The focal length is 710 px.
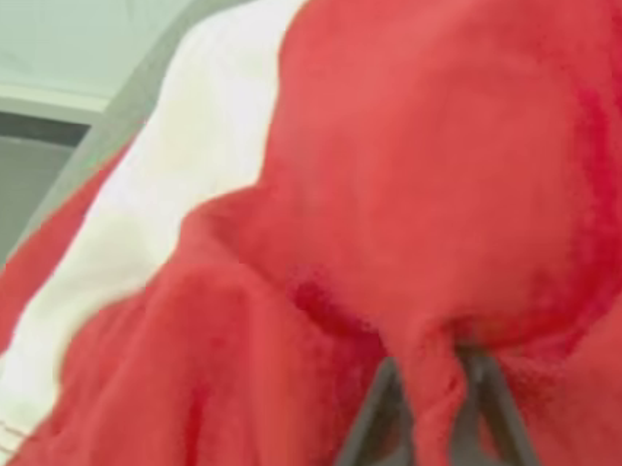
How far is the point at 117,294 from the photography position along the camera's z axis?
13.7 centimetres

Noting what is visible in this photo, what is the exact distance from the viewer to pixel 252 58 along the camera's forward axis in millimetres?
166

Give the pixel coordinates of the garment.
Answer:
(542, 134)

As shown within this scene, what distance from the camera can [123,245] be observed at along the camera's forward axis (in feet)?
0.475

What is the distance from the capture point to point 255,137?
0.153 metres

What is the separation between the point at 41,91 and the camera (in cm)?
65.9
